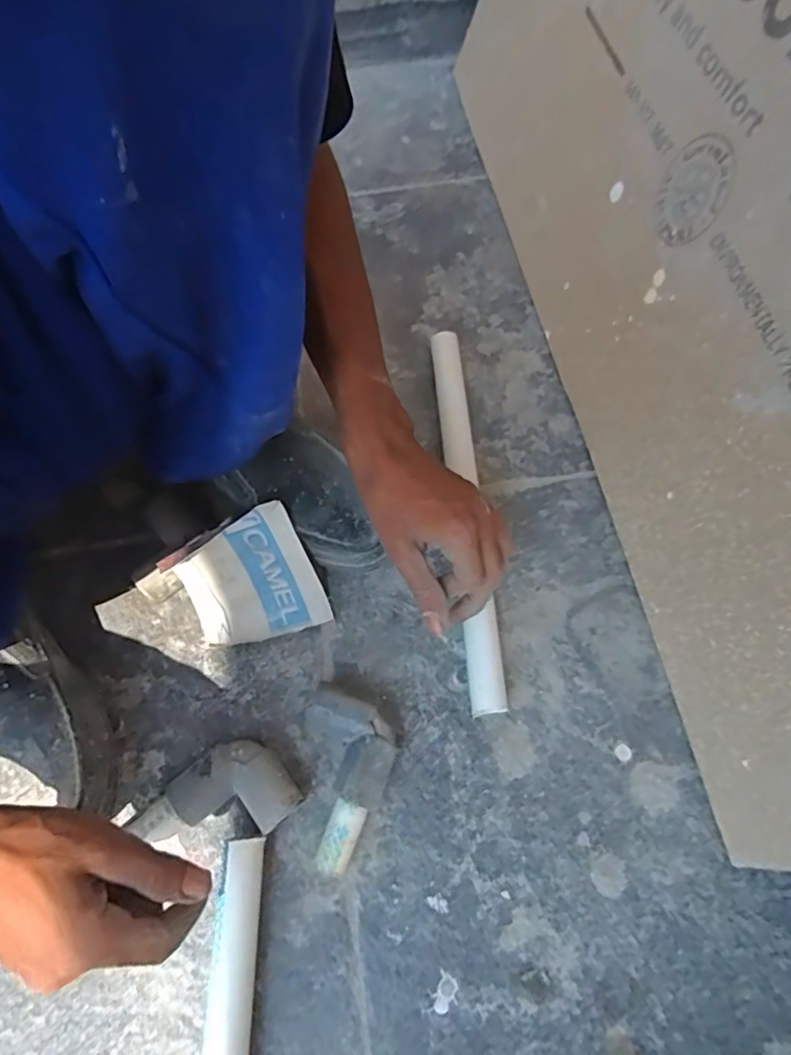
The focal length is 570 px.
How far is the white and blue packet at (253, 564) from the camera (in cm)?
44.0
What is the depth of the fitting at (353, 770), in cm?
38.9
